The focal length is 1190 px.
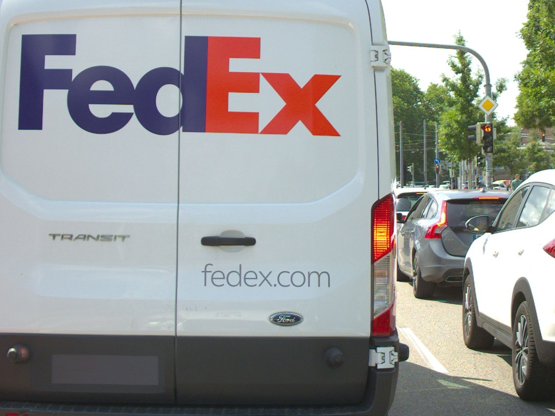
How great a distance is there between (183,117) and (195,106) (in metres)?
0.07

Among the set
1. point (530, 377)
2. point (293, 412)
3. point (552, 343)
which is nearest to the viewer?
point (293, 412)

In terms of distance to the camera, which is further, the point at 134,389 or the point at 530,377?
the point at 530,377

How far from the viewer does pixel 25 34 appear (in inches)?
207

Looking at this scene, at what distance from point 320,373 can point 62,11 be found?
1937 mm

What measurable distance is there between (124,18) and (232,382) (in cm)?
165

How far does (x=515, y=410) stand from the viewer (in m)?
8.20

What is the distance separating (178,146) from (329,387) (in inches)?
48.4

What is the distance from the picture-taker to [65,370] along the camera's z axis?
203 inches

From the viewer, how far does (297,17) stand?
5.22 meters

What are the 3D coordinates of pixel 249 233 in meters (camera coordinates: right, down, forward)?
(-0.12, 0.11, 5.17)

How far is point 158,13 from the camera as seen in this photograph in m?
5.21

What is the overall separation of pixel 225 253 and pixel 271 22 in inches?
40.6

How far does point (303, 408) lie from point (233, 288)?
59 cm

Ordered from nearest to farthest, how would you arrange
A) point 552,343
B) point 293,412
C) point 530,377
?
1. point 293,412
2. point 552,343
3. point 530,377

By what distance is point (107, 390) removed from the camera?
515cm

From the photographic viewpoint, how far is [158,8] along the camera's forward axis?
522 cm

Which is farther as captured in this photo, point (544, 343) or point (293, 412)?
point (544, 343)

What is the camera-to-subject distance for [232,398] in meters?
5.08

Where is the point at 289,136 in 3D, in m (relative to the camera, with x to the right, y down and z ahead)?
(0.05, -0.31, 5.18)

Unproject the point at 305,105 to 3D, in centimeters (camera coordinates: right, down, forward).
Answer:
(12, -45, 522)

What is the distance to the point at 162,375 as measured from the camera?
198 inches

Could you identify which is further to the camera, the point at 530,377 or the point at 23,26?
the point at 530,377
